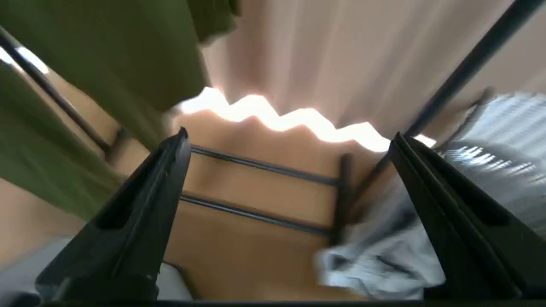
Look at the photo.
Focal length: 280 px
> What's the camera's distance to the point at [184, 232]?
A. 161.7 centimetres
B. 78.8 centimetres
B
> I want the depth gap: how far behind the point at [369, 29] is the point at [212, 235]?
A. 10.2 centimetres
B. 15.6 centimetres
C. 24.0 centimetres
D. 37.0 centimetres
B
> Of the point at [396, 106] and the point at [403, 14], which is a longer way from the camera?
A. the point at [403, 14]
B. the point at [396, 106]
B
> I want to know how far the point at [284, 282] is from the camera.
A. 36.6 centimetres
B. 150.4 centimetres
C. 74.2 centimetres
C
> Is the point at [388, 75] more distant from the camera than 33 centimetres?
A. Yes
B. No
A
